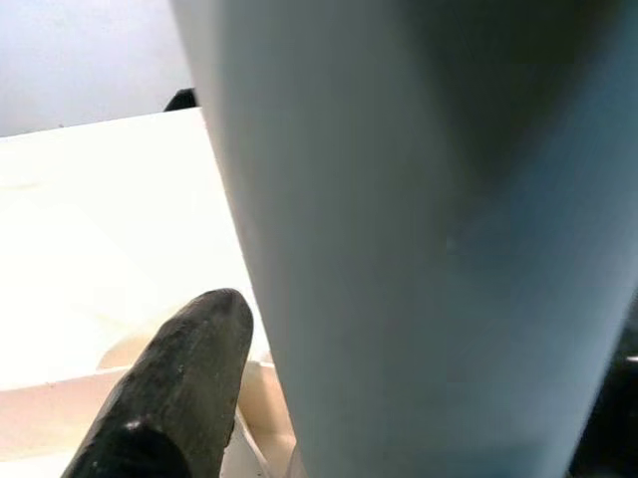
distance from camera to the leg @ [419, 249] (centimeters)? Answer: 6.2
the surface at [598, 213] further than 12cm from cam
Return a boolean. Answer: False
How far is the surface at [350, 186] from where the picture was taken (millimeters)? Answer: 66
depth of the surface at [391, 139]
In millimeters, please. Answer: 62
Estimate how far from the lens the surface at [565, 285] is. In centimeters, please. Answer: 6.2
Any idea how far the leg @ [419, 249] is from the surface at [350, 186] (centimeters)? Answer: 1.5
